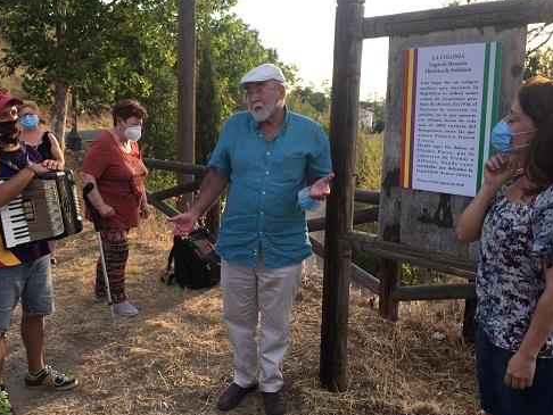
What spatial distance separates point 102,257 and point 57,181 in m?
1.69

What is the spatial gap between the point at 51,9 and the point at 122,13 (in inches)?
55.8

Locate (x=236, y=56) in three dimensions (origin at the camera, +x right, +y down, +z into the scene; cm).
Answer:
(-172, -646, 2329)

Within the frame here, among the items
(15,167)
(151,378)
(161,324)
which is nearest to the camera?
(15,167)

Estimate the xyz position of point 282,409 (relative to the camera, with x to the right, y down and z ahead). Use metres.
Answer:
(0.04, 1.21, 3.31)

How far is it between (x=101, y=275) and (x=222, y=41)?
13.5 metres

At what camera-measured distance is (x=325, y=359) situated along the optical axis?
3534 millimetres

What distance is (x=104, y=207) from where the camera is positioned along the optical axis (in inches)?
175

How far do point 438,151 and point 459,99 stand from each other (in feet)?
0.89

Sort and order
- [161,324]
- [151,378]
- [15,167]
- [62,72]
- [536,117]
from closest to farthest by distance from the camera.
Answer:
1. [536,117]
2. [15,167]
3. [151,378]
4. [161,324]
5. [62,72]

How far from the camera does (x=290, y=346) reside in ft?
13.9

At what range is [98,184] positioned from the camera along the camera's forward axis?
4565 mm

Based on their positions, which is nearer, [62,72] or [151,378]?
[151,378]

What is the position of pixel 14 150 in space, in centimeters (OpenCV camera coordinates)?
(-149, -32, 307)

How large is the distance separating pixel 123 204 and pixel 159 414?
195 centimetres

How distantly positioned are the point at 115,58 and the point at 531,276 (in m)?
11.5

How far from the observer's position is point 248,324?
336cm

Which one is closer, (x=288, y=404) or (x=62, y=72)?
(x=288, y=404)

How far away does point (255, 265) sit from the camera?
315cm

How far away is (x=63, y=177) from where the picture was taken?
3.26m

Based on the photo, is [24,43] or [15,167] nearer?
[15,167]

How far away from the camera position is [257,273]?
3.22 m

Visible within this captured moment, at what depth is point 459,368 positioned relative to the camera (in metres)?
4.08
